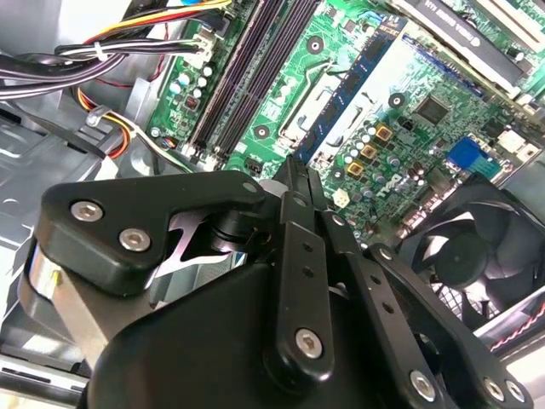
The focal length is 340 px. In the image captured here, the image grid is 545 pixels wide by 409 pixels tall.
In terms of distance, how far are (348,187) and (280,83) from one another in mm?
109

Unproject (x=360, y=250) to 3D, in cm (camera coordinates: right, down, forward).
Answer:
(3.1, 1.7, 11.5)

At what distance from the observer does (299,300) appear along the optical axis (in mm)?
72

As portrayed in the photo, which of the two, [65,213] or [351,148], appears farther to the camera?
[351,148]

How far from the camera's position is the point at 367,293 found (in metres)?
0.086

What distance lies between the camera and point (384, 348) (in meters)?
0.071

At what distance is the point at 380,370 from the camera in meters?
0.069

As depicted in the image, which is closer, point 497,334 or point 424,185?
point 497,334

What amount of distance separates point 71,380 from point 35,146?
0.143 metres

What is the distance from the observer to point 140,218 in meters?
0.079

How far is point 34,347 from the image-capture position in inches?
8.62

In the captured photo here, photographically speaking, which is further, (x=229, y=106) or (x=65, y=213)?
(x=229, y=106)

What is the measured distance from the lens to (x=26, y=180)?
18.0cm

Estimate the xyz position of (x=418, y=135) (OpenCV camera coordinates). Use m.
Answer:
(0.119, -0.054, 0.272)

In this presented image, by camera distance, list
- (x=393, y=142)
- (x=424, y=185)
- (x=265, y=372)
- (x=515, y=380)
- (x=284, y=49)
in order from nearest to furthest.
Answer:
(x=265, y=372) < (x=515, y=380) < (x=284, y=49) < (x=393, y=142) < (x=424, y=185)

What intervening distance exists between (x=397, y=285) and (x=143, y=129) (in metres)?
0.235

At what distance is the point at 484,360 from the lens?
8.8 centimetres

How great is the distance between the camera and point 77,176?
0.639 feet

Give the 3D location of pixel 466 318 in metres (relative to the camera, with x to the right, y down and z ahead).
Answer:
(0.121, 0.072, 0.207)

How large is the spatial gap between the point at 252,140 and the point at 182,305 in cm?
22.0

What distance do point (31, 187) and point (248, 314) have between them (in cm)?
16.5

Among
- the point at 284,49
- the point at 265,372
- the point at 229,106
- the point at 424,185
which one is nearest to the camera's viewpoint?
the point at 265,372

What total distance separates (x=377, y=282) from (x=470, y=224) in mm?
169
